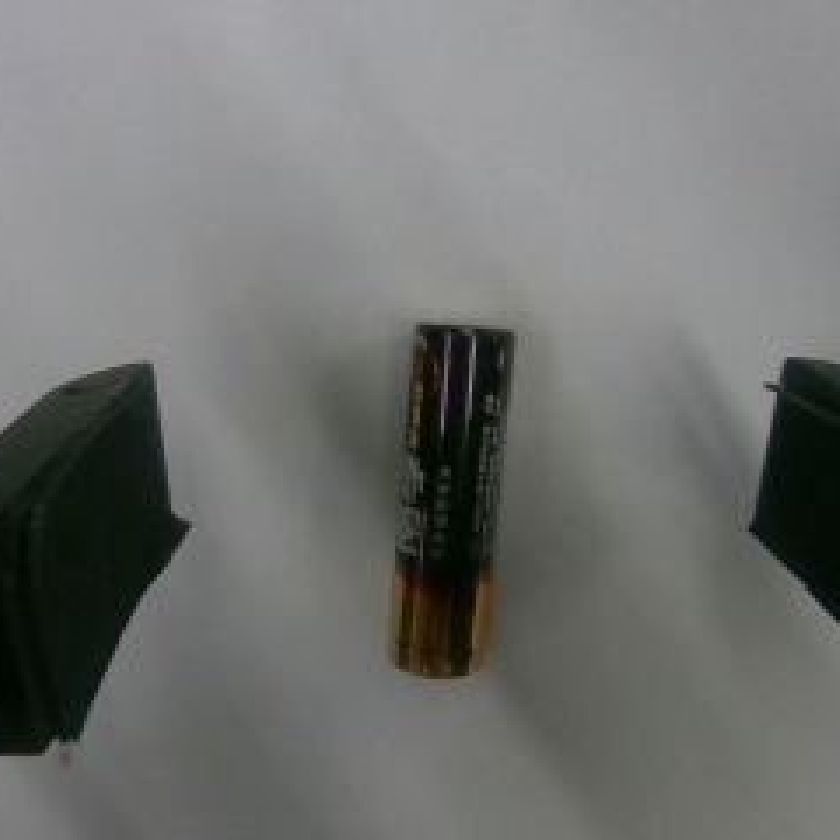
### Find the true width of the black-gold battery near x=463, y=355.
13 mm

